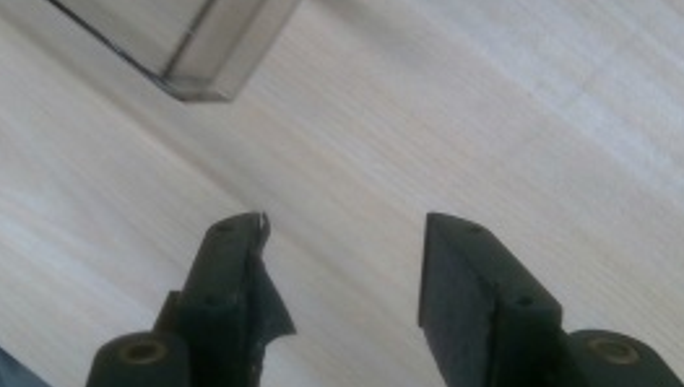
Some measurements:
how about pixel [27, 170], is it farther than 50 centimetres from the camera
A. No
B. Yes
A.

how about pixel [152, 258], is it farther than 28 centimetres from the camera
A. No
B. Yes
A.

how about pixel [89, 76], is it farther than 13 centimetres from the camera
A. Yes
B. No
A.

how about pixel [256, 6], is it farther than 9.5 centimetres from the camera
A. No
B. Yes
B.

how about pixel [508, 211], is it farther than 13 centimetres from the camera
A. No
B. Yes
B.

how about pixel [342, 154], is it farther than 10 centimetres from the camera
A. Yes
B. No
A.

